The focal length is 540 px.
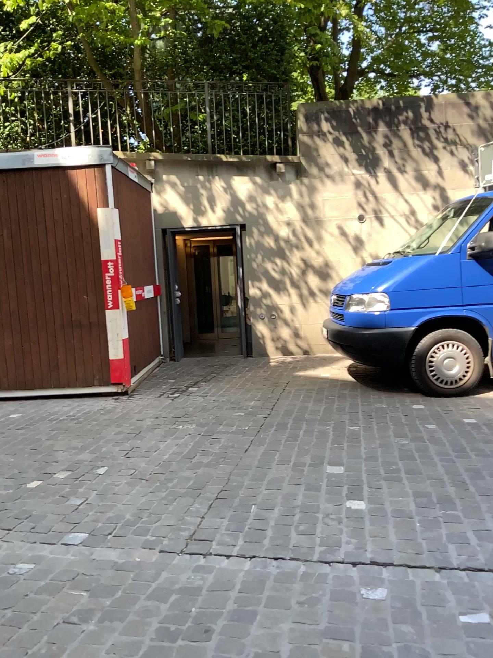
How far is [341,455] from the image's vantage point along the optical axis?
348 centimetres

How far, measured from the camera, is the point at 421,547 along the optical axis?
232 cm

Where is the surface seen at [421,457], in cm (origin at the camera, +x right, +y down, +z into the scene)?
(107, 80, 336)

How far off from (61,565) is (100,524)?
0.40m

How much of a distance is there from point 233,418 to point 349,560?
228 centimetres

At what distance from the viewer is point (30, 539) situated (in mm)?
2561

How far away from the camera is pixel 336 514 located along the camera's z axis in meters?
2.66

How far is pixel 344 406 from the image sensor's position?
15.3 ft

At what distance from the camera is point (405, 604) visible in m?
1.91

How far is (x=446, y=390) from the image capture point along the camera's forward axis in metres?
4.92

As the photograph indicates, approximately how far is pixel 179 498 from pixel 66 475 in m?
0.86

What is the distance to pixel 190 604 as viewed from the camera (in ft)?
6.40

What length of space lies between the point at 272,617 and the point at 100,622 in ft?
1.93

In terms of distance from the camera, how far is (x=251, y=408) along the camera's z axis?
4.72 meters

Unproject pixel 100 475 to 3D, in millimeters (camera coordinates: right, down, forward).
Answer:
(-901, 907, 3330)

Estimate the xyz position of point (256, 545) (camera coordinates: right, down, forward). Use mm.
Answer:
(41, 957, 2395)

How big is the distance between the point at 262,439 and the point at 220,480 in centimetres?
77
